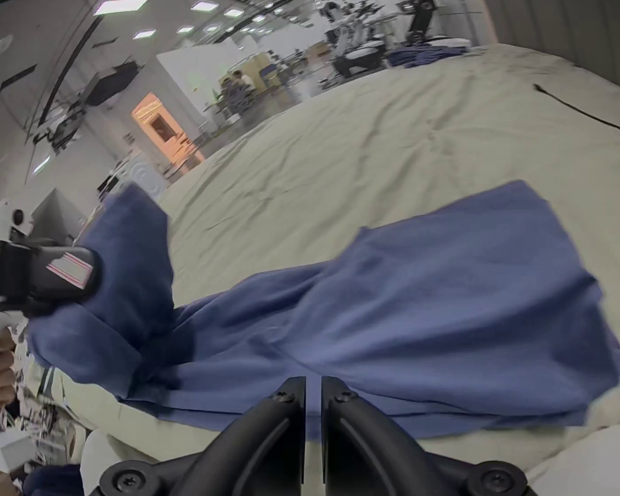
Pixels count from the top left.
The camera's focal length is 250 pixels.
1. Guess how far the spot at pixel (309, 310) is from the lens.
19.0 centimeters
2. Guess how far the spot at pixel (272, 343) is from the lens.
18.8 centimeters
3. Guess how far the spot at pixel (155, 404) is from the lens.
20.5 centimeters
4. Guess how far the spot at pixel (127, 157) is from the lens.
255.5 centimeters
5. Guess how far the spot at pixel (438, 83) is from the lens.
47.0 centimeters
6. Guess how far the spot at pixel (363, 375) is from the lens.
14.0 centimeters
